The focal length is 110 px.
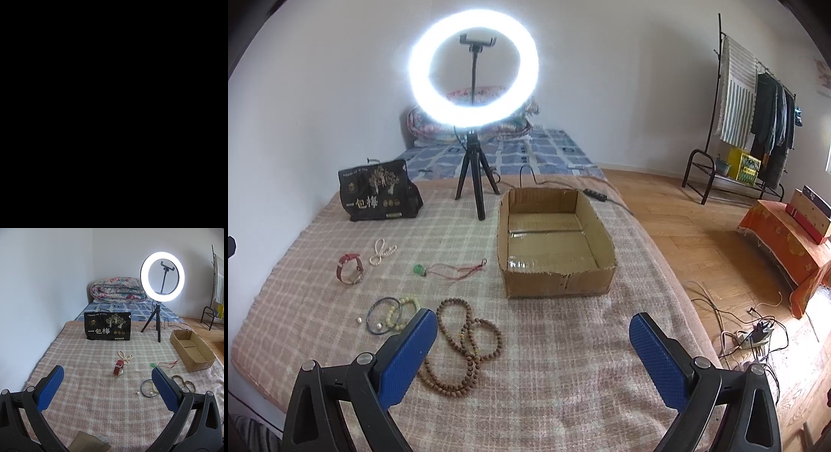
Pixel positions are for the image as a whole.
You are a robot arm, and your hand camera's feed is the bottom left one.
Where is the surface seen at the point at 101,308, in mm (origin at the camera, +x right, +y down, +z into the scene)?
(-105, -332, 1086)

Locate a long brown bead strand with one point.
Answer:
[187, 383]

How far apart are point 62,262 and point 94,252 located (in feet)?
3.710

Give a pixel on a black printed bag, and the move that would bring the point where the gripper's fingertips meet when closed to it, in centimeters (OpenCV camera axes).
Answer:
(108, 326), offset (-1.2, -9.9, 40.2)

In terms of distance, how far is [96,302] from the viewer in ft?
4.137

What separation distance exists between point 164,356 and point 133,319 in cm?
46.2

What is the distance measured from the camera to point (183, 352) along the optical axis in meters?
0.387

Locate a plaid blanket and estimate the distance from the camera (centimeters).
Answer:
(89,391), 31.2 centimeters

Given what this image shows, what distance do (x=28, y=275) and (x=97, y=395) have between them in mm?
533

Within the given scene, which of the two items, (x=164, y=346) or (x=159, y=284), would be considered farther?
(x=159, y=284)

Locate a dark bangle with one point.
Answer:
(147, 389)

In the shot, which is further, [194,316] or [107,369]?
[194,316]

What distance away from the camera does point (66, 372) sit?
1.212 ft

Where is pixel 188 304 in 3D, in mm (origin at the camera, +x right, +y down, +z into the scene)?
(1543, -699, 1640)

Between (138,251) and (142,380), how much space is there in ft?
5.922

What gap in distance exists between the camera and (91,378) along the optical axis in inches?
14.03

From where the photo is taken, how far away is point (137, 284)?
111.0 cm

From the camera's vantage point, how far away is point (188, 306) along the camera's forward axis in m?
1.675

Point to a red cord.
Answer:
[171, 364]

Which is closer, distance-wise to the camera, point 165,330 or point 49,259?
point 49,259

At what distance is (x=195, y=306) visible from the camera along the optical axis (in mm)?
1633

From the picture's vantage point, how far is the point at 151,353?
465 millimetres

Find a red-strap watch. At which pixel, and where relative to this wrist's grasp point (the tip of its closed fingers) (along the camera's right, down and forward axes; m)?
(118,367), offset (0.030, 0.061, 0.212)
